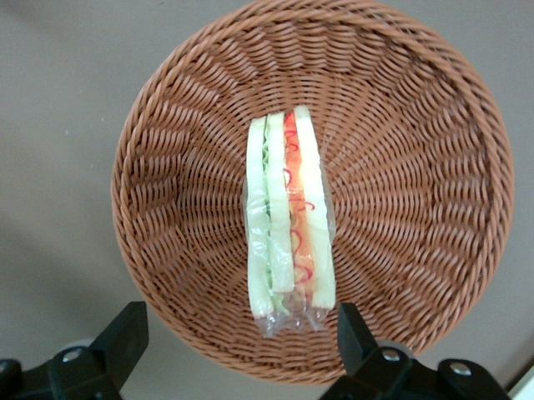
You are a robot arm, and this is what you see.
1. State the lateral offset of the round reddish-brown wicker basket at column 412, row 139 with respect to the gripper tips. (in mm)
131 millimetres right
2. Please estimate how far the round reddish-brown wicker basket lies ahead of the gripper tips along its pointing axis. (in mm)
117 millimetres
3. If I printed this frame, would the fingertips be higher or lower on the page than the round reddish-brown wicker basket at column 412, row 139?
lower
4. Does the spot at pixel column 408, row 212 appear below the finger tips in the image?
no
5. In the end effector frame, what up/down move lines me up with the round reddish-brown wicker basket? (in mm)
87 millimetres up
